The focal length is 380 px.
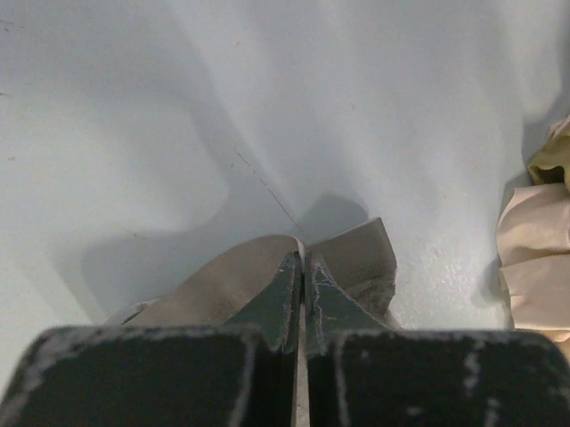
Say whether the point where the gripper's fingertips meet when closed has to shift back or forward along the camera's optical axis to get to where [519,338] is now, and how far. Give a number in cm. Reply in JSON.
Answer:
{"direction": "back", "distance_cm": 11.6}

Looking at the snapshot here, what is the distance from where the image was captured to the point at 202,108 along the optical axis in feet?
0.625

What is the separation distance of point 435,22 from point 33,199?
0.230 meters

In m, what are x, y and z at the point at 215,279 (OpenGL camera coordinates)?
(-0.036, -0.035, -0.204)

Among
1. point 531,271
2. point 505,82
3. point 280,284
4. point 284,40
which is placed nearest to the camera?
point 280,284

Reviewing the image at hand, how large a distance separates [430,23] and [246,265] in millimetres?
174

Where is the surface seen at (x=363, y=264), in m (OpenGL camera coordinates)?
(0.045, -0.029, -0.217)

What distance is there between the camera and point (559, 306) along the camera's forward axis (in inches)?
10.27

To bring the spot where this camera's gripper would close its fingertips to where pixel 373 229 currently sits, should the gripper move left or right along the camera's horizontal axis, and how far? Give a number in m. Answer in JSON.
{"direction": "right", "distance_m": 0.044}

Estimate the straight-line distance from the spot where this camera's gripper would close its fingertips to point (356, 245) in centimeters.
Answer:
7.4

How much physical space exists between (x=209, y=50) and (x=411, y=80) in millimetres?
117

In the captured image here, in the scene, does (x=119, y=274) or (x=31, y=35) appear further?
(x=119, y=274)

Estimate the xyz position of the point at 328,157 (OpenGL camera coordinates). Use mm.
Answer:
(25, 32, -217)

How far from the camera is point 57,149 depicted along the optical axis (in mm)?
176

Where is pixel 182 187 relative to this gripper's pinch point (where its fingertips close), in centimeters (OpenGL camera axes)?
(-5.9, 3.2, -4.7)

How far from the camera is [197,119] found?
0.627 ft

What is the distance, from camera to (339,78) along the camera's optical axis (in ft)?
0.682

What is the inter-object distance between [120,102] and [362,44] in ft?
0.418

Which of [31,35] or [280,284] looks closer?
[280,284]

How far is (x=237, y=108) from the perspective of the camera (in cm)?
19.5

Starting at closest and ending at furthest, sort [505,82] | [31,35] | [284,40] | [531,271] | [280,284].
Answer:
1. [280,284]
2. [31,35]
3. [284,40]
4. [505,82]
5. [531,271]

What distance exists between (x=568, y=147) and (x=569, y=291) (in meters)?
0.103

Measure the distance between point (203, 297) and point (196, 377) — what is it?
0.176m

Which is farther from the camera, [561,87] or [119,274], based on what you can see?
[561,87]

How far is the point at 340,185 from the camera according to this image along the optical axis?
8.77 inches

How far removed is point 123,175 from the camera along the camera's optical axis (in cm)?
18.7

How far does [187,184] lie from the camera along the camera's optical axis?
197mm
